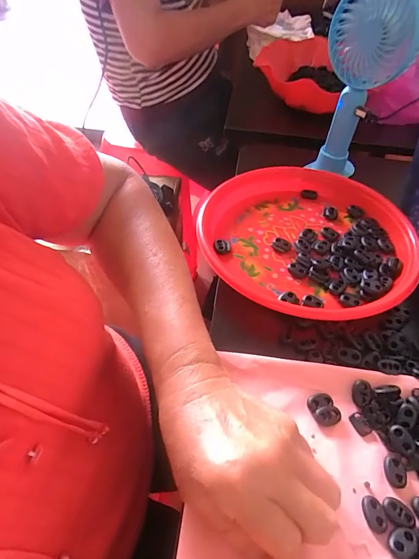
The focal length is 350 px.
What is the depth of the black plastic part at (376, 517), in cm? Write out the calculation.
Edges: (367, 495), (382, 534)
Real size: about 2.8 cm
Apparent size = sqrt((382 - 367)^2 + (534 - 495)^2) = 42 px
Depth = focal length * real size / apparent size = 350 * 2.8 / 42 = 23.3 cm
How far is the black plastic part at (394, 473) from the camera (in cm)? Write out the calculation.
Edges: (387, 454), (403, 488)
Real size: about 2.7 cm
Apparent size = sqrt((403 - 387)^2 + (488 - 454)^2) = 38 px
Depth = focal length * real size / apparent size = 350 * 2.7 / 38 = 24.9 cm
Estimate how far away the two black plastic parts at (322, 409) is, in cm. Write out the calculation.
Edges: (313, 394), (333, 425)
Real size: about 3.1 cm
Apparent size = sqrt((333 - 313)^2 + (425 - 394)^2) = 37 px
Depth = focal length * real size / apparent size = 350 * 3.1 / 37 = 29.3 cm
